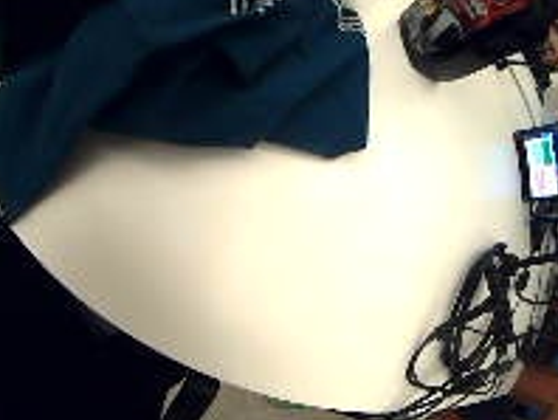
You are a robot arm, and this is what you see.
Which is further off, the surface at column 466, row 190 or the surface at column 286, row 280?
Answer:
surface at column 466, row 190
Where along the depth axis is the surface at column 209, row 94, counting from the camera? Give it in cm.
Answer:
11.1
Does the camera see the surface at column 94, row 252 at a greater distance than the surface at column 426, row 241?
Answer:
No.
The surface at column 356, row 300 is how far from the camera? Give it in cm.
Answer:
14.5
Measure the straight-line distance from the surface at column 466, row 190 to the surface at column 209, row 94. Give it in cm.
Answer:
23.5
